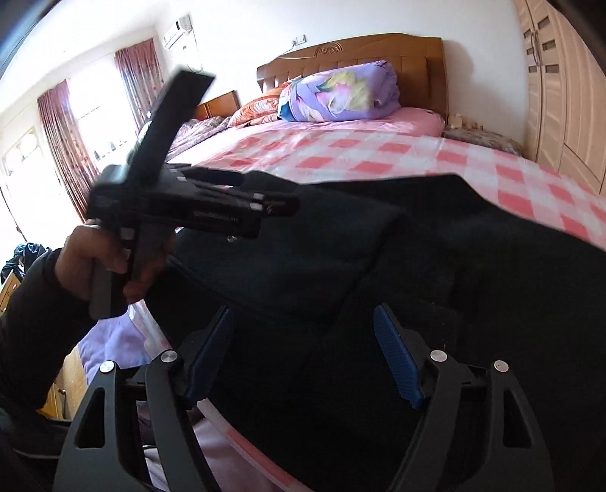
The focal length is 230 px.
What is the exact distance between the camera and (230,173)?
25.7cm

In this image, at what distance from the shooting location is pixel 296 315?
148mm

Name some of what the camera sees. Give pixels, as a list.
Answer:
- blown-out window (95, 114)

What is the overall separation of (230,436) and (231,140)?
1472 mm

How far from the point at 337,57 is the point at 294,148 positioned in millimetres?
1533

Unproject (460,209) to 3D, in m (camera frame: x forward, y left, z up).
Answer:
(0.189, -0.154, 0.041)

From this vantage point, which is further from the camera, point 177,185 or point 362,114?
point 362,114

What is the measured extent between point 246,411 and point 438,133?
1.42 m

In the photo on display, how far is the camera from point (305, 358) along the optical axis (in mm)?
126

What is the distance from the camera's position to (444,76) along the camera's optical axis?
1.00 metres

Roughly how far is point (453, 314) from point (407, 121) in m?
1.18

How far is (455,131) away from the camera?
108.9cm

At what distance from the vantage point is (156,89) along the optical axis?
2.66m

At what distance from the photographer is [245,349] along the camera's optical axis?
0.445 feet

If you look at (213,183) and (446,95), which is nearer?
(213,183)

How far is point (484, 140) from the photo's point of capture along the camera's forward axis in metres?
0.95

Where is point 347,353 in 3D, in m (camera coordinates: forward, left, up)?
(0.123, -0.025, -0.059)

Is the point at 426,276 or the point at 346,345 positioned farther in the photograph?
the point at 426,276
